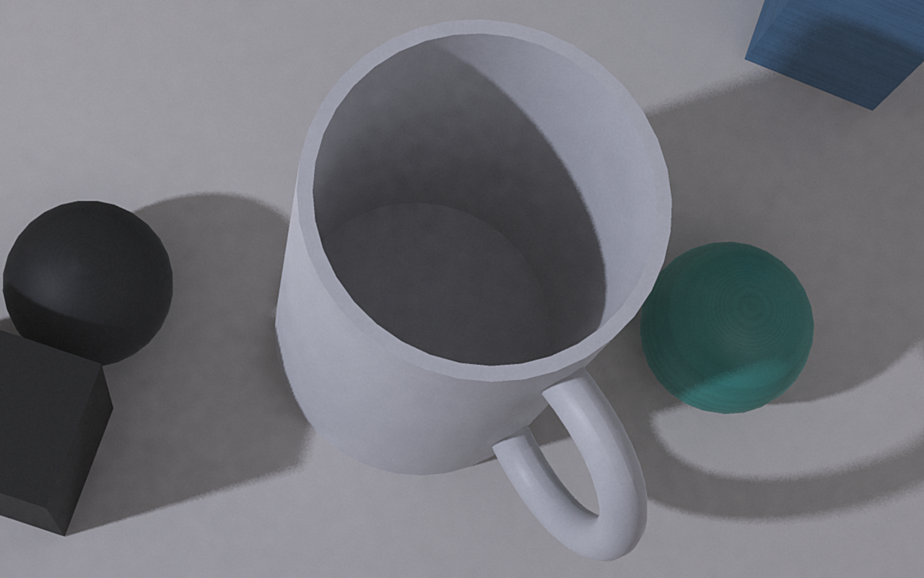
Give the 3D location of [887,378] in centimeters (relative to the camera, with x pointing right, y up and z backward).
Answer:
(11.2, -2.3, -46.2)

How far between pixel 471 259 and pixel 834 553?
0.391 ft

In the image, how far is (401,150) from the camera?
1.338ft

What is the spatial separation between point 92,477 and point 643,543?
0.14 metres

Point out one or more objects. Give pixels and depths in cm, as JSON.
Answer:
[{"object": "ball", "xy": [89, 281], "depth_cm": 39.9}]

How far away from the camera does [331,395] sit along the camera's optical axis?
1.282 feet

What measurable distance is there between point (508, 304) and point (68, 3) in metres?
0.14

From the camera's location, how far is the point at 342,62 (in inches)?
18.23

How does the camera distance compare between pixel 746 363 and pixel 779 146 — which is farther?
pixel 779 146

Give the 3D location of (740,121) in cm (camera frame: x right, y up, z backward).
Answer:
(7.5, 4.5, -47.5)

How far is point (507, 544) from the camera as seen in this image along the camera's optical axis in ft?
1.43

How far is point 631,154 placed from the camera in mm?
353

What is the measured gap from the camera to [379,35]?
1.530 ft

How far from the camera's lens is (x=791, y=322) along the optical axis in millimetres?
419

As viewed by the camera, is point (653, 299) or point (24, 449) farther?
point (653, 299)

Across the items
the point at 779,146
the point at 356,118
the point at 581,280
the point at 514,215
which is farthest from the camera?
the point at 779,146

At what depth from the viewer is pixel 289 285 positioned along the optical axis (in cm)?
37.4

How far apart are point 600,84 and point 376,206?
0.11 metres
